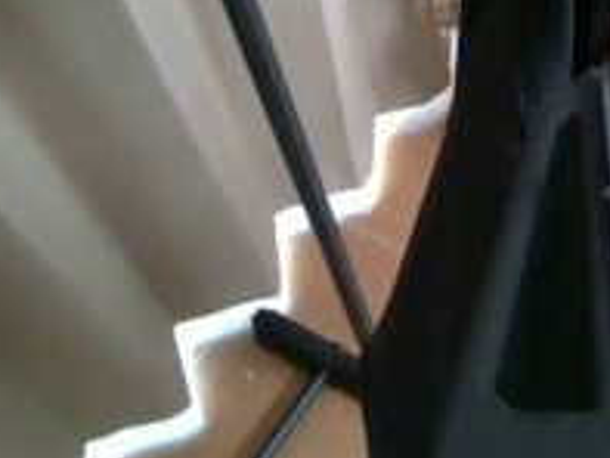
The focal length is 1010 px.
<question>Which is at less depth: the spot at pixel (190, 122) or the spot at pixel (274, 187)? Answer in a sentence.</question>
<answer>Of the spot at pixel (190, 122) and the spot at pixel (274, 187), the camera is closer to the spot at pixel (190, 122).</answer>
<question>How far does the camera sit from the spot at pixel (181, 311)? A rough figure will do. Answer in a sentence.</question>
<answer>Looking through the camera, the spot at pixel (181, 311) is about 128 centimetres away.</answer>
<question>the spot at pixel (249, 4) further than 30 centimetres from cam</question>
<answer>Yes</answer>
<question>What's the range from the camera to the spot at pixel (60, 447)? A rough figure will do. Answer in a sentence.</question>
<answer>Seen from the camera, the spot at pixel (60, 447) lies at a depth of 118 centimetres.</answer>
